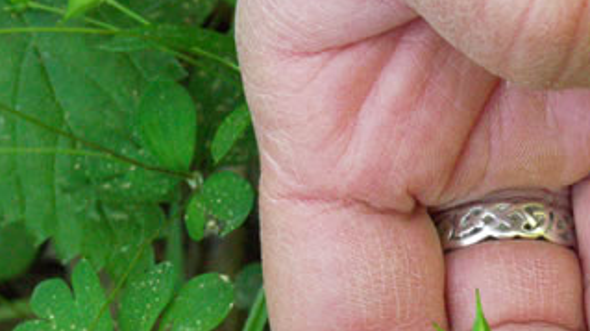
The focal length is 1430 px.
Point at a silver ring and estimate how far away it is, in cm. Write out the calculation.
Location: (509, 219)
Edges: (435, 224), (572, 215)
Size in pixels = sqrt((572 - 435)^2 + (224 - 215)^2) = 137 px
Real size ≈ 2.1 cm
Depth = focal length * real size / size in pixels = 1430 * 2.1 / 137 = 21.9 cm
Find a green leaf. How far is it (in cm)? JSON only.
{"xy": [50, 121], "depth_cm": 23.9}
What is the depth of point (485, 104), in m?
0.213
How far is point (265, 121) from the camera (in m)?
0.209
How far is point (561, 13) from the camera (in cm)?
16.8
